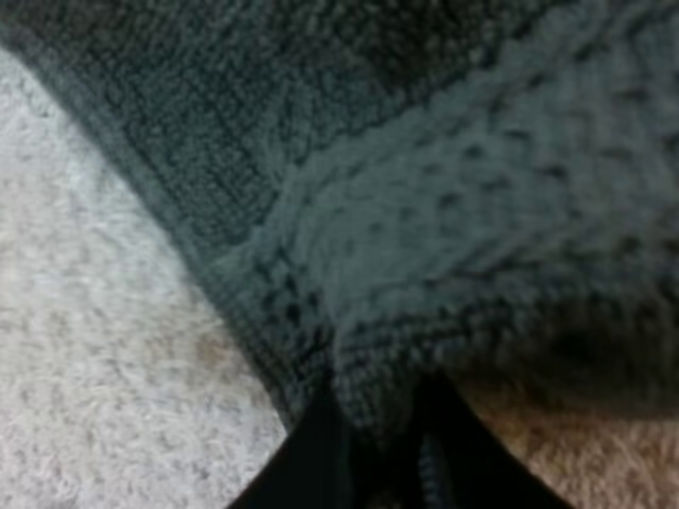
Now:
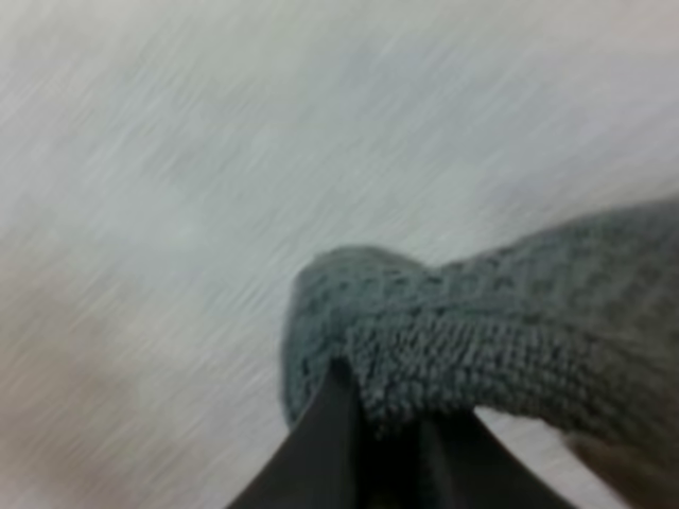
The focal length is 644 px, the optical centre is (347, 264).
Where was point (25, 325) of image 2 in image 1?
out of view
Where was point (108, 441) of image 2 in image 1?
out of view
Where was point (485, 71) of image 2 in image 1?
out of view
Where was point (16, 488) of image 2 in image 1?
out of view
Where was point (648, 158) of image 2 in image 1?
out of view
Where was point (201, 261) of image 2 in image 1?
out of view
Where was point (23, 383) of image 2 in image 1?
out of view
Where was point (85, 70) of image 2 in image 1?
out of view
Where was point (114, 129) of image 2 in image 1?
out of view
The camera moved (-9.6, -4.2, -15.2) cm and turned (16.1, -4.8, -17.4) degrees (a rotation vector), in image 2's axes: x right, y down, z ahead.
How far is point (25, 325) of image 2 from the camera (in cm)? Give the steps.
Match in image 1: out of view, so can't triangulate
Depth by eye ≈ 42.7 cm
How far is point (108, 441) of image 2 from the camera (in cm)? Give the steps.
Match in image 1: out of view, so can't triangulate
Depth by eye ≈ 38.1 cm
